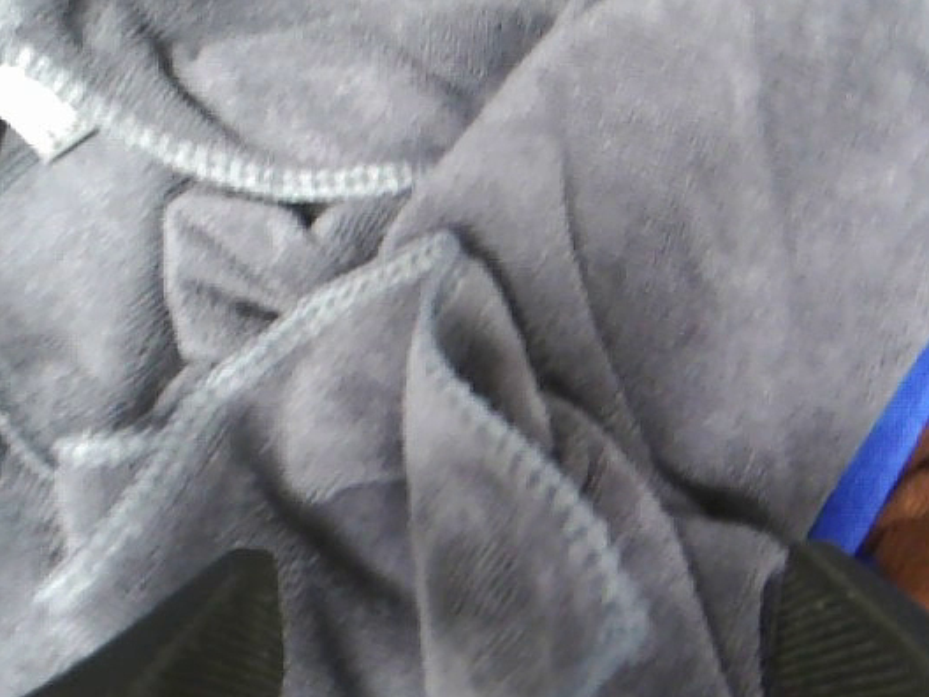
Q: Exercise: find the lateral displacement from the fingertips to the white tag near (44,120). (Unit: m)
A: 0.090 to the left
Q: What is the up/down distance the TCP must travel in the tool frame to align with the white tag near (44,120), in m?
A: 0.060 up
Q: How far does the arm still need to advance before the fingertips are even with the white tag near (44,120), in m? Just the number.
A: 0.072
